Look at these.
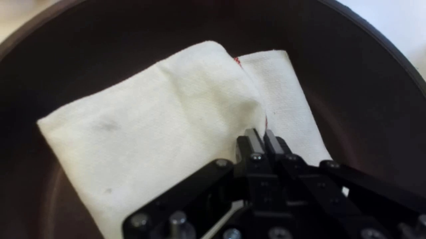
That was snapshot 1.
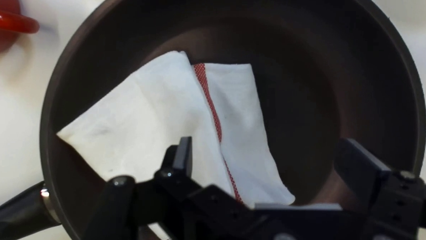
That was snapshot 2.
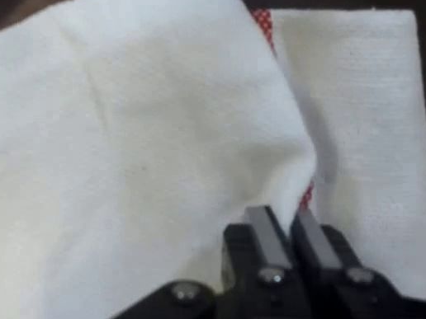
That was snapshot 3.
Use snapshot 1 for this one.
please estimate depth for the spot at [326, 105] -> 8.0 inches
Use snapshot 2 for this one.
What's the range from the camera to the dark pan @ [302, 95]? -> 10.1 inches
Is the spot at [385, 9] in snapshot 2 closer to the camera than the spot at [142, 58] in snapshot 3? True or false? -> False
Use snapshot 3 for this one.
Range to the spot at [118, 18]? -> 6.6 inches
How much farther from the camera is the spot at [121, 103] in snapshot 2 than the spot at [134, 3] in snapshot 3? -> 2.3 inches
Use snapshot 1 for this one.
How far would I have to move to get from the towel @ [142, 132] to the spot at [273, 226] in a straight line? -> 4.7 inches
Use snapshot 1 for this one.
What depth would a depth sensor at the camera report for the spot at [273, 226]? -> 2.9 inches
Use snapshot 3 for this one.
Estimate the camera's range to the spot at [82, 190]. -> 6.6 inches
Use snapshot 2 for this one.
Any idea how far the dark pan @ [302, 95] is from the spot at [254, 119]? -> 2.3 inches
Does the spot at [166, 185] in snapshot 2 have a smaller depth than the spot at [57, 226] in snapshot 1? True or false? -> True
